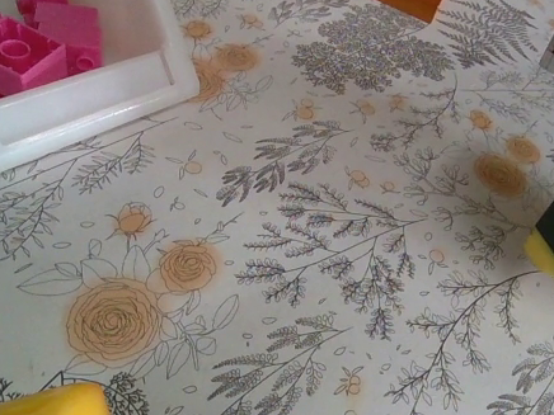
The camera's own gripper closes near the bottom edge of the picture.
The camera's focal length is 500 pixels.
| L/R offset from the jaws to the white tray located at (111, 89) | left 0.113 m |
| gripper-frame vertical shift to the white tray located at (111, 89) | up 0.024 m |
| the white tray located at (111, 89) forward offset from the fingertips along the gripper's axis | 0.181 m |
